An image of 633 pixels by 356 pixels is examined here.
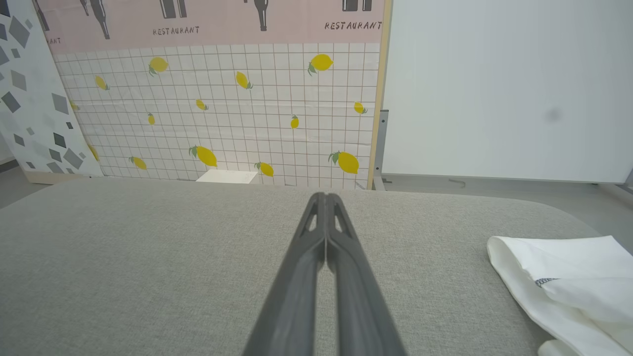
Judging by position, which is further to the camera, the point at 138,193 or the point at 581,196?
the point at 581,196

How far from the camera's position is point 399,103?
0.99 m

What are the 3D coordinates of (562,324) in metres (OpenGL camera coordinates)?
(0.216, -0.130, -0.205)

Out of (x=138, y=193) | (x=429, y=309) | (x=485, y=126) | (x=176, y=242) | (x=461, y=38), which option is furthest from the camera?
(x=485, y=126)

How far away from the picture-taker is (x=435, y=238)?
331mm

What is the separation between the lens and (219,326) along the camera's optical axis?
224mm

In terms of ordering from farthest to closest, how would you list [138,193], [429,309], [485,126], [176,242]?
[485,126] → [138,193] → [176,242] → [429,309]

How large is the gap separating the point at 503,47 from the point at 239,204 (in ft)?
3.41

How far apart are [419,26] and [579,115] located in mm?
728

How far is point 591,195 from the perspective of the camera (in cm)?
105.7

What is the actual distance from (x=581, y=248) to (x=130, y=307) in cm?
50.4

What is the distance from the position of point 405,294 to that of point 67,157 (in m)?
1.60

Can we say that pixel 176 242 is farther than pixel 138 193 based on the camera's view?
No

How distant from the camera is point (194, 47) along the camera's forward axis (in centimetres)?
83.3

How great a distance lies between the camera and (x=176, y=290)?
0.26m

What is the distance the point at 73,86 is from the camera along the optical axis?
0.96 meters

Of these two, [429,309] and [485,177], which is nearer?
[429,309]

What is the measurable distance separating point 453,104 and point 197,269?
1038 mm

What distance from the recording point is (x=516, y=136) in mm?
986

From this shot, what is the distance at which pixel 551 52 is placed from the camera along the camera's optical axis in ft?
2.74

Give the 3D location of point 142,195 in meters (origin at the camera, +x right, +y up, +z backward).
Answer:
(-0.325, -0.034, -0.447)

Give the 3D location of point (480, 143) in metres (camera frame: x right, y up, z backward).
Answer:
(0.685, 0.139, -1.019)

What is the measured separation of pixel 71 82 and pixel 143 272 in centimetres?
115.7
